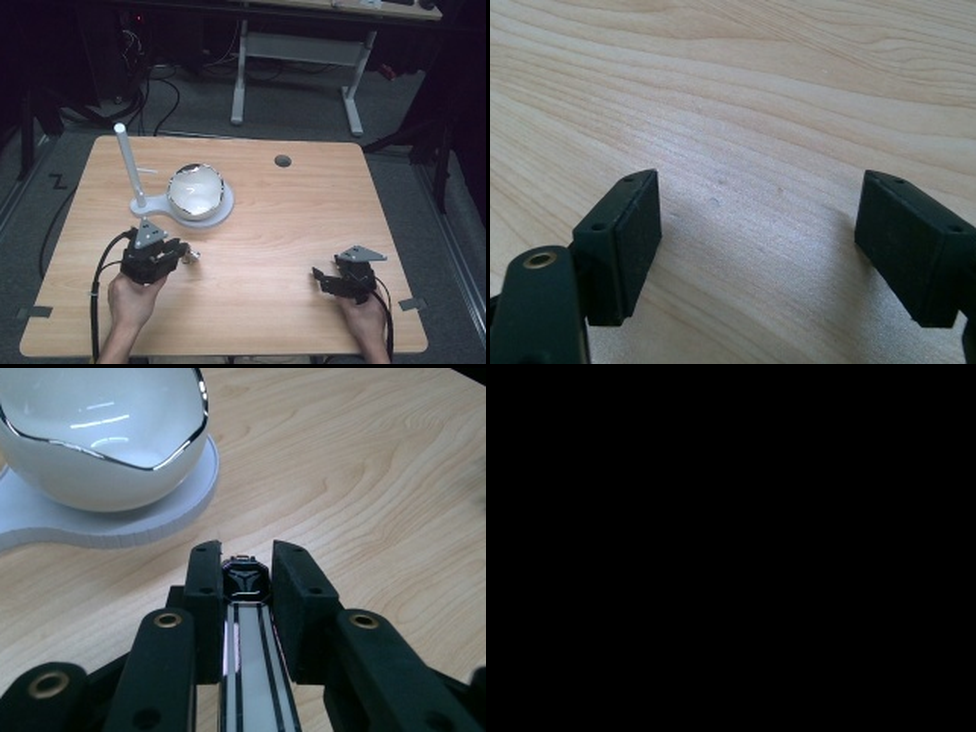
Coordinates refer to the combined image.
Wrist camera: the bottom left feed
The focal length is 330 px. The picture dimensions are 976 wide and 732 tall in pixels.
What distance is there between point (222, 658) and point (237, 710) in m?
0.01

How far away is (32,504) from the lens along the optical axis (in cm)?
22.3

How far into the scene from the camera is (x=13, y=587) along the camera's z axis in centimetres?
20.0

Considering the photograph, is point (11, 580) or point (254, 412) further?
point (254, 412)

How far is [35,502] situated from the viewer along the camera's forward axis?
0.738ft

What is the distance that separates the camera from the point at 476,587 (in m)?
0.26

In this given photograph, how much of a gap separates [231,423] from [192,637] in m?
0.31

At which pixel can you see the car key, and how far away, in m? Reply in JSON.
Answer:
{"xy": [243, 596], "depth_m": 0.117}

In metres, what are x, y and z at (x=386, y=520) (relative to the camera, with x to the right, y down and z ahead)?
(0.120, -0.025, 0.287)

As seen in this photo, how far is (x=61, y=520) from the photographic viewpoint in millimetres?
219

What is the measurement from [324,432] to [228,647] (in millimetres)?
315

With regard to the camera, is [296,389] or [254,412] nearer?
[254,412]

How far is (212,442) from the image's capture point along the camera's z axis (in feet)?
0.96

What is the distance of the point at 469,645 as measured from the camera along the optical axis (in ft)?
0.75

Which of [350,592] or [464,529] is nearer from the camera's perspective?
[350,592]

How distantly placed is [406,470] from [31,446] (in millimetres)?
317

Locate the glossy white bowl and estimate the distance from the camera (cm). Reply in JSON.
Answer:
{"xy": [93, 432], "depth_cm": 25.0}

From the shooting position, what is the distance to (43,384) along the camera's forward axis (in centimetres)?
21.5

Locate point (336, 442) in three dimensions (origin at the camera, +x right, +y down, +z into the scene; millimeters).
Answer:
(94, -108, 342)
